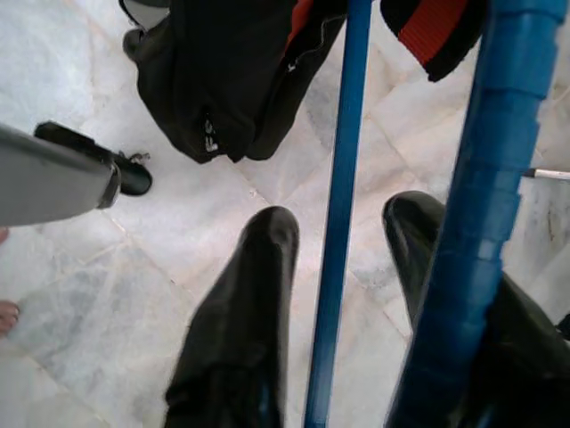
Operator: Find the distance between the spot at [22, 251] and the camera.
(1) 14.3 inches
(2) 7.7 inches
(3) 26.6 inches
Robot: (3) 26.6 inches
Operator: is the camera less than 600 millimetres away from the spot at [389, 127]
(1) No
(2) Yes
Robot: (1) No
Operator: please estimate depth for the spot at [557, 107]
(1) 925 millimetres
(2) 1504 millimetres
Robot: (1) 925 millimetres
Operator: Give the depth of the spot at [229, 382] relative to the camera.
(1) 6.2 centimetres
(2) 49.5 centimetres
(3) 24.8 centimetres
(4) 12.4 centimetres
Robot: (1) 6.2 centimetres
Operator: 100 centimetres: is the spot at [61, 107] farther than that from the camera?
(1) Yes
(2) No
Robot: (2) No
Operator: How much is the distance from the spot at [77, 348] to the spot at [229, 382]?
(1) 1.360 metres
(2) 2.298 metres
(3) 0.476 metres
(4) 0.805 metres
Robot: (4) 0.805 metres
